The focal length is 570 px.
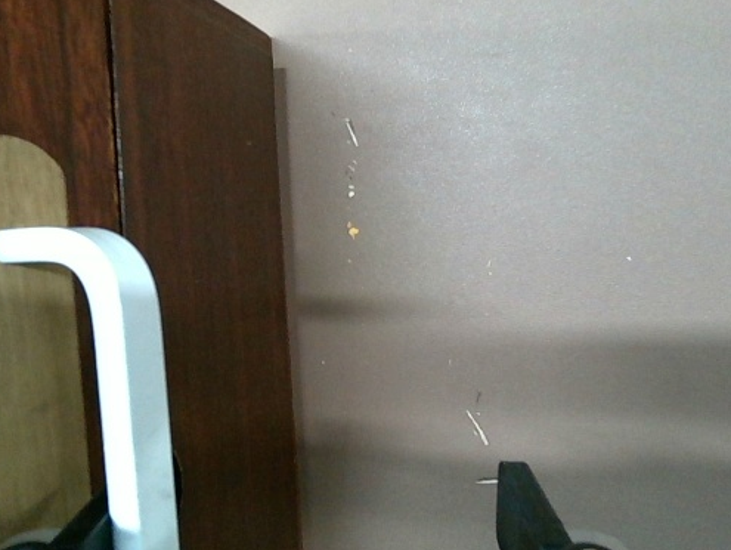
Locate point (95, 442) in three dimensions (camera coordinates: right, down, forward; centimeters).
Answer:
(-7.1, 4.4, 15.0)

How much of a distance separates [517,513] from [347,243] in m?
0.156

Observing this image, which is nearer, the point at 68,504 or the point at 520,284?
the point at 68,504

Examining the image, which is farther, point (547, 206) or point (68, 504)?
point (547, 206)

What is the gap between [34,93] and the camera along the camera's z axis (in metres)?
0.140

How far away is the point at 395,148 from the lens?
0.253 meters

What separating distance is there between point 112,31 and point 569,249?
182 millimetres

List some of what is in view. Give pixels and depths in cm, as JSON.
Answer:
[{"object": "white handle", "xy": [127, 401], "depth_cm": 11.6}]

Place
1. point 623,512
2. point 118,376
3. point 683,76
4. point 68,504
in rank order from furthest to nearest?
point 623,512, point 683,76, point 68,504, point 118,376

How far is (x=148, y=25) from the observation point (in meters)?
0.180

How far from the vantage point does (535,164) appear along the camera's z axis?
235mm

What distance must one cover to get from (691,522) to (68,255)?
243 mm

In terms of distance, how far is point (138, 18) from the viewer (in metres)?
0.176

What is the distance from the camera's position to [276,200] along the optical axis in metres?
0.261

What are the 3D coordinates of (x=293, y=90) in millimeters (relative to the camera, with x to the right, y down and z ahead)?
(-34, -86, 265)

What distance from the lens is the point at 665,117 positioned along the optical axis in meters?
0.217

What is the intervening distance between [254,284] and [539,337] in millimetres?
122

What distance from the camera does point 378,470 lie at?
26.9 centimetres
